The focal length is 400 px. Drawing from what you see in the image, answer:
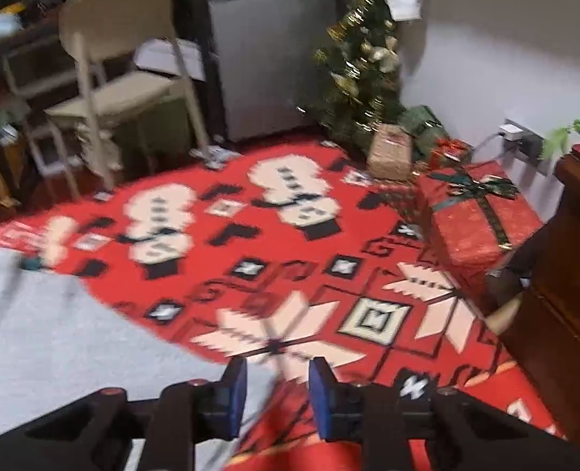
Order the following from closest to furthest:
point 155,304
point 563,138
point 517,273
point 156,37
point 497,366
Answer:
point 497,366
point 155,304
point 517,273
point 563,138
point 156,37

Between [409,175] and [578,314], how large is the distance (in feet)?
2.152

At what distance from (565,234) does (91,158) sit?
1.662m

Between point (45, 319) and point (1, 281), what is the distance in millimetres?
76

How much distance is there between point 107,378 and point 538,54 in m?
1.024

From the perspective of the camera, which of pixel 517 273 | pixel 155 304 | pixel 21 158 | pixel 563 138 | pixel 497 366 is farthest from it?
pixel 21 158

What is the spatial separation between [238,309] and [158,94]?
0.944 metres

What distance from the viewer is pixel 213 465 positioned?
0.540 feet

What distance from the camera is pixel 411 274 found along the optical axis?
265 millimetres

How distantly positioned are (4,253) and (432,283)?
1.170 ft

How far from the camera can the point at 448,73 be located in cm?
108.9

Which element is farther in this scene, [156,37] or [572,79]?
[156,37]

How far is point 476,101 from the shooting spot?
102.5 centimetres

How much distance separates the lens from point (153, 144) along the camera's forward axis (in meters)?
1.481

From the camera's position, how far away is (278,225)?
32.3cm

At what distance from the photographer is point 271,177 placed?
388 millimetres

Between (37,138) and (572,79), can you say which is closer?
(572,79)

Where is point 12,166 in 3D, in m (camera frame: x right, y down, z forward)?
(-1.186, -0.326, 1.387)

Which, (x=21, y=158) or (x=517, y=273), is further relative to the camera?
(x=21, y=158)

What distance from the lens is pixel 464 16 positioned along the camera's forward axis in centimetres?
91.9

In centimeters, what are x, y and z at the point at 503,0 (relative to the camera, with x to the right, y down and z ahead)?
(53.4, -60.0, 75.8)

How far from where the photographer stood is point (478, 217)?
760 mm

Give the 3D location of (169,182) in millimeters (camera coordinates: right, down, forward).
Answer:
(-125, -56, 400)
